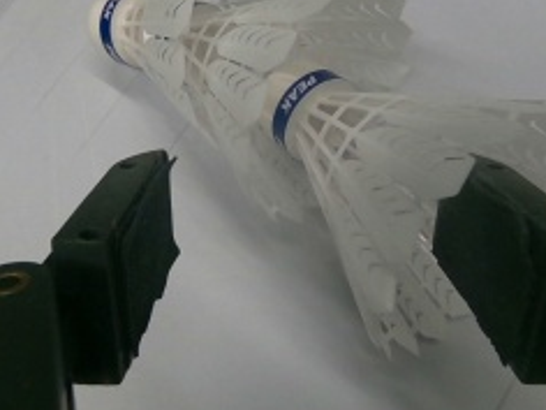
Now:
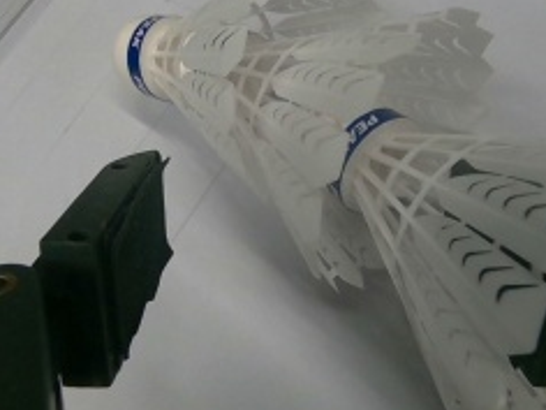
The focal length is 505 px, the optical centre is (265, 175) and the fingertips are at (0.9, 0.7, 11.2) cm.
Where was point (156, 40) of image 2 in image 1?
[125, 12]
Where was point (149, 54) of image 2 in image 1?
[118, 24]
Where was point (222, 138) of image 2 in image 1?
[178, 94]
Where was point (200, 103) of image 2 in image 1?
[159, 64]
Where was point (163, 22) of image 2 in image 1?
out of view
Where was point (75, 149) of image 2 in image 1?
[53, 112]
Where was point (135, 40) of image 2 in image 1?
[106, 12]
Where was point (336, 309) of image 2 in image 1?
[281, 243]
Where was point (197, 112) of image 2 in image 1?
[158, 73]
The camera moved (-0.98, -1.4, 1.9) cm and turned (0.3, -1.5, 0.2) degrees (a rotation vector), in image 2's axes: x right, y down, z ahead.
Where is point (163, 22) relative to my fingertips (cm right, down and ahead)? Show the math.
In image 1: out of view, so can't triangulate
Depth ≈ 15.0 cm
Right of the camera = (x - centre x) × depth / focal length = (163 - 265) × 15.0 / 505 = -3.0 cm
Down from the camera = (y - centre y) × depth / focal length = (22 - 175) × 15.0 / 505 = -4.5 cm
Offset = (right, down, depth) - fingertips = (-3.0, -4.5, 15.0) - (0.9, 0.7, 11.2) = (-3.9, -5.2, 3.8) cm
Is that point where the fingertips would close? no
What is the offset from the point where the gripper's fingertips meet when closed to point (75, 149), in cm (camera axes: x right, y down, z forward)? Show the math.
In image 1: (53, 112)
Lens distortion: small
Corrected for the turn = (53, 112) rotated by (-0.3, 1.5, -0.2) degrees = (68, 116)
Shift in y = 116 - 149 = -33 px
Pixels from centre = 116 - 175 = -59 px
Depth = (focal length × move down - pixels from centre × move ahead) / shift = (505 × (-1.4) - (-59) × 1.9) / (-33) = (-707 - (-112.1)) / (-33) = -594.9 / (-33) = 18.0 cm
Right of the camera = (x - centre x) × depth / focal length = (75 - 265) × 18.0 / 505 = -6.8 cm
Down from the camera = (y - centre y) × depth / focal length = (149 - 175) × 18.0 / 505 = -0.9 cm
Offset = (right, down, depth) - fingertips = (-6.8, -0.9, 18.0) - (0.9, 0.7, 11.2) = (-7.7, -1.6, 6.8) cm
Is that point where the fingertips would close? no
